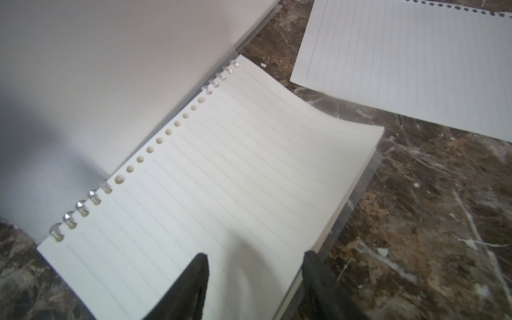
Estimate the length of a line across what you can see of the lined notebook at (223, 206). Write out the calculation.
Real size ≈ 14.8 cm
Endpoints: (156, 133), (293, 282)
Apparent size = √((293 - 156)² + (282 - 133)²) = 202 px
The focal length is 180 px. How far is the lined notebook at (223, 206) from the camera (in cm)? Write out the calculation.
Distance = focal length · real size / apparent size = 180 · 14.8 / 202 = 13.2 cm
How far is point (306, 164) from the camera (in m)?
0.142
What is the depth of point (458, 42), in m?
0.195
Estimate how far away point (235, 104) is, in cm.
16.1
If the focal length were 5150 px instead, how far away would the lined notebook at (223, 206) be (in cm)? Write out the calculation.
Distance = focal length · real size / apparent size = 5150 · 14.8 / 202 = 377.3 cm
